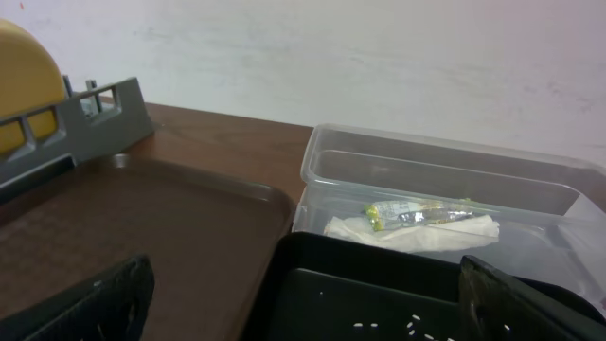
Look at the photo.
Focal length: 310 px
<question>How far across, left or right, is the yellow plate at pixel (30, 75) from the jaws?</question>
<answer>298 millimeters left</answer>
<question>How far across, left or right, is the white napkin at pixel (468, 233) from the jaws?</question>
<answer>184 millimeters right</answer>
<question>How far across, left or right, is the black tray at pixel (347, 290) from the jaws?</question>
<answer>45 millimeters right</answer>
<question>Up or down in my own frame, to aim at the yellow plate?</question>
<answer>Up</answer>
<question>What's the forward offset of the black tray at pixel (347, 290) from the fingertips along the tool axis?</question>
<answer>~147 millimeters</answer>
